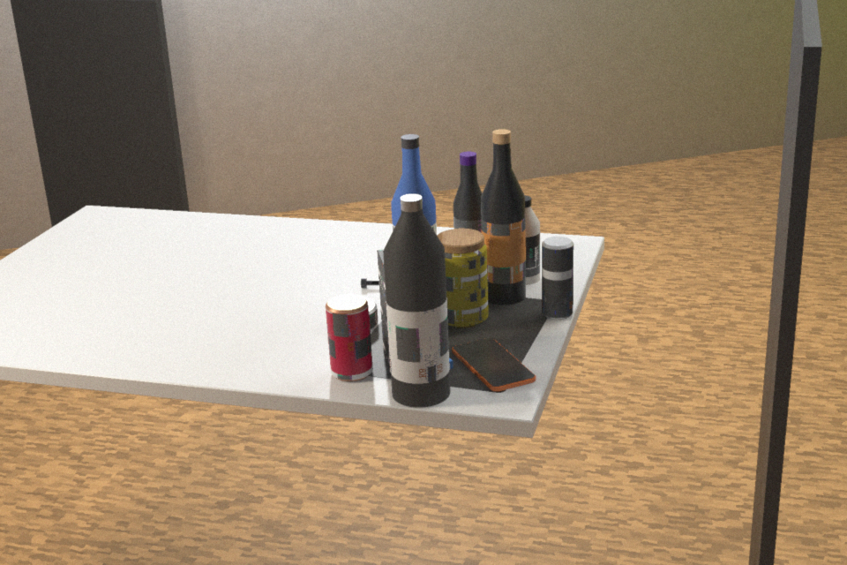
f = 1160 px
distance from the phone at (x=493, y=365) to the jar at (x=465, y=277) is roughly 0.2 m
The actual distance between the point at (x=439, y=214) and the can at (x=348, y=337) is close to 2.9 m.
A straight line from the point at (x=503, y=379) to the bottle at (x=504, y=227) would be 0.3 m long.
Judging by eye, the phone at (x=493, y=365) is 1.8 m from the camera.
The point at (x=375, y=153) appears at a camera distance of 4.8 m.
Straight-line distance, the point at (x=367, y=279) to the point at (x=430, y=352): 0.5 m.
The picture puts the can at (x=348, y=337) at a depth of 1.8 m.
